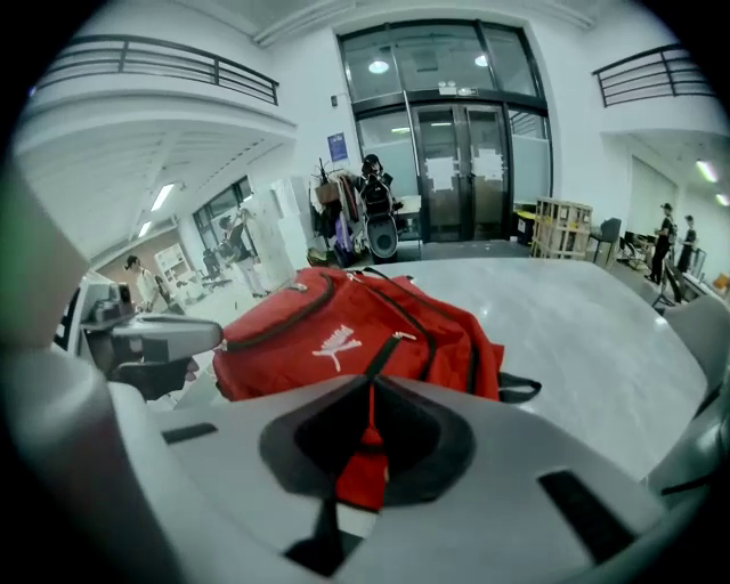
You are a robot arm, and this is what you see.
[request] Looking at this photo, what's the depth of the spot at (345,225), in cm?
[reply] 251.1 cm
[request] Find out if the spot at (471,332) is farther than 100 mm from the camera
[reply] yep
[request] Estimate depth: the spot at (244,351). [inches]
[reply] 7.6 in
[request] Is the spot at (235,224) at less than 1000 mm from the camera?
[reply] nope
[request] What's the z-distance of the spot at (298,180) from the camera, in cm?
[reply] 255.3 cm
